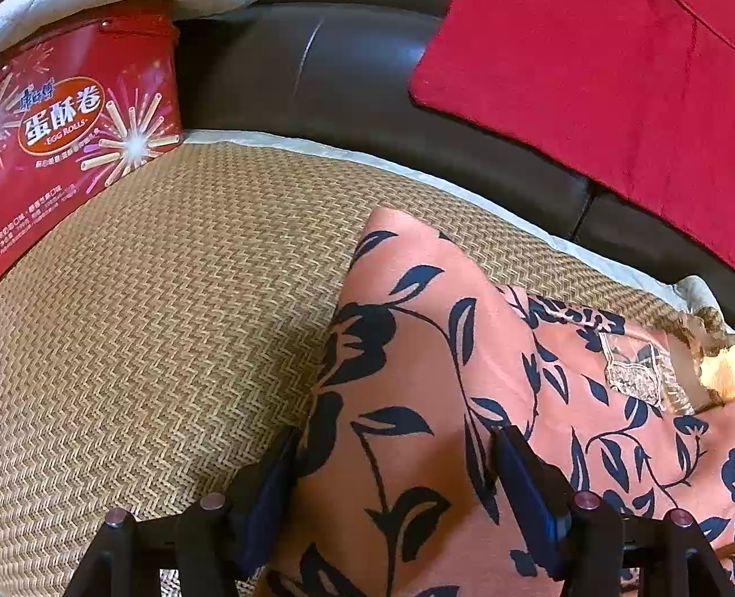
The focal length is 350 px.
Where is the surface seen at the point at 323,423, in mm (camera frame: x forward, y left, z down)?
(97, 13, 36)

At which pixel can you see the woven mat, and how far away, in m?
(140, 319), 0.173 m

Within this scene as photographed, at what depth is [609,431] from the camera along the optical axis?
0.15m

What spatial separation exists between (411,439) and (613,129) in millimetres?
369

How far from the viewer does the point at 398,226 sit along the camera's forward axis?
14.9 cm

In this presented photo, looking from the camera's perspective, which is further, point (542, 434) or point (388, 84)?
point (388, 84)

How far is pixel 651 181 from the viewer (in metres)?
0.27

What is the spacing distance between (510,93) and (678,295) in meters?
0.28

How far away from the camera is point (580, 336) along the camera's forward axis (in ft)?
0.63

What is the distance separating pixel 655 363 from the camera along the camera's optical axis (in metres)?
0.18

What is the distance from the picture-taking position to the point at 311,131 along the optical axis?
0.37 m

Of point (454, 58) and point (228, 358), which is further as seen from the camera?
point (454, 58)

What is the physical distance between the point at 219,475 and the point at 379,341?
88mm

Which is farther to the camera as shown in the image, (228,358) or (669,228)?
(669,228)

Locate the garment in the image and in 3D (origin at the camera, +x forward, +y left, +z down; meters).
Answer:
(444, 404), at (0.103, -0.023, 0.032)

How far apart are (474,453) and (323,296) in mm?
119

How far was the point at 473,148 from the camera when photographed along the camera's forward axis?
1.086ft

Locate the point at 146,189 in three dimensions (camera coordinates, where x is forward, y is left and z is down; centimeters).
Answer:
(27.1, 20.5, -10.6)

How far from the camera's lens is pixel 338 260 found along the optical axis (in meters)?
0.21
